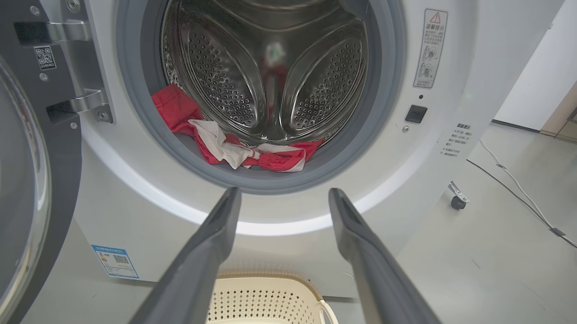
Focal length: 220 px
Check which of the point at (x=476, y=135) and the point at (x=421, y=193) is farther from the camera. Tell me briefly.
=> The point at (x=421, y=193), by depth.
Checking: how far is the point at (x=421, y=193) from the point at (x=476, y=135)? Tell me briefly.
=> Approximately 11 cm.
From the camera, how far is the point at (x=303, y=163)? Tell me briefly.
=> Maybe 35 cm.
Does the point at (x=371, y=170) lie beyond 13 cm of the camera?
=> Yes
Is the distance from the camera to the point at (x=258, y=179) smaller than the distance from the camera to the point at (x=300, y=293)?
=> Yes
In this photo, does the point at (x=90, y=290) lie less than 20 cm from the point the shot was taken from?
=> No
